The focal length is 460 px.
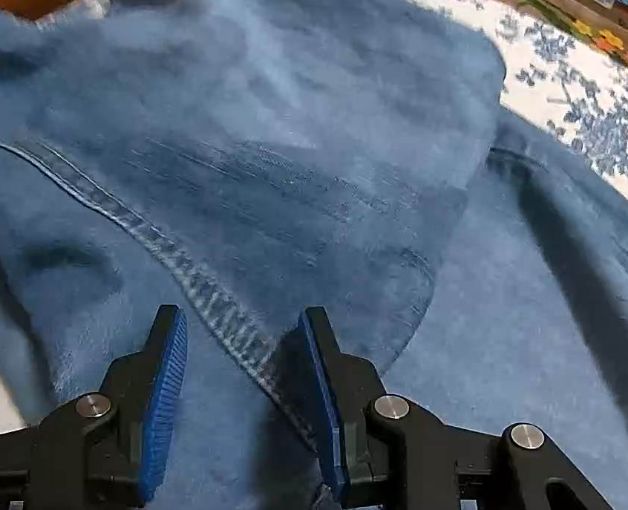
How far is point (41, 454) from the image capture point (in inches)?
2.42

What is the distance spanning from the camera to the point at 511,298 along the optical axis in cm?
17.8

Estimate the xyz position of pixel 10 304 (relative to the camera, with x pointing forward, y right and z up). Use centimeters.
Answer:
(14.8, -11.5, -2.2)

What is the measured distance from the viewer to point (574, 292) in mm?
179

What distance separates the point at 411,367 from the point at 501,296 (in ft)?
0.174

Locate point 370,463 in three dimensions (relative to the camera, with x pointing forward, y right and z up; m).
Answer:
(0.074, 0.011, -0.037)

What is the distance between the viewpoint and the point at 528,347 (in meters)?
0.167

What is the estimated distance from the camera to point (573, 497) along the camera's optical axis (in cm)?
6.2

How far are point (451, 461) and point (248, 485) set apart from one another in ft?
0.212

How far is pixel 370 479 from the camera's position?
71 millimetres

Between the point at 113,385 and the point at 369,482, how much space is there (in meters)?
0.053

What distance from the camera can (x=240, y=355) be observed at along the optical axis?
0.424ft

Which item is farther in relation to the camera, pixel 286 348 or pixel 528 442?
pixel 286 348

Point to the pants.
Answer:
(246, 174)

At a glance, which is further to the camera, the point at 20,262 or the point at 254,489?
the point at 20,262

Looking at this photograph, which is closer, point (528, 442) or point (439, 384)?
point (528, 442)

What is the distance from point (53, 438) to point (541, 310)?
0.180m

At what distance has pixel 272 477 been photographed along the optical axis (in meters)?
0.115
